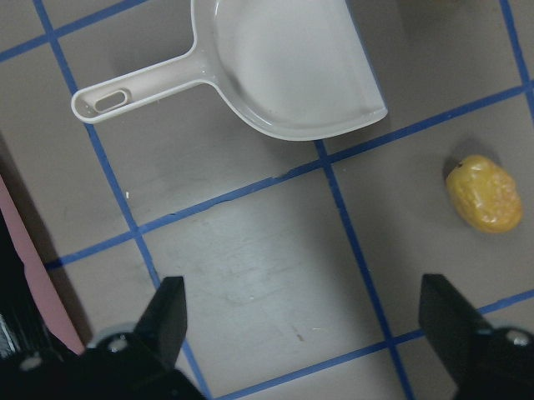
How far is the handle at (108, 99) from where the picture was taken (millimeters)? 388 mm
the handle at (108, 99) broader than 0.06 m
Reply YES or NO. NO
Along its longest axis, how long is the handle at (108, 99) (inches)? 5.4 in
